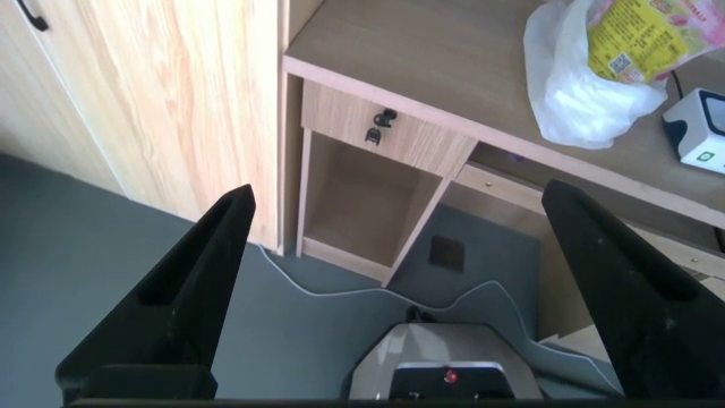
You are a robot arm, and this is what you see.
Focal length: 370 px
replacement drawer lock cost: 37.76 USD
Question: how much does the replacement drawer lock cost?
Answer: 37.76 USD

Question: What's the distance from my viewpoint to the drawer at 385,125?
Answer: 0.547 meters

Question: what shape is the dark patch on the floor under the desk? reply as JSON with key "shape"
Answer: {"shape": "square"}

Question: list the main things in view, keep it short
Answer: desk, cabinet, plastic bag, cable, gripper fingers

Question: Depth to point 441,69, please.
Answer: 0.559 meters

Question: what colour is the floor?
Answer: The floor is a dark blue-grey.

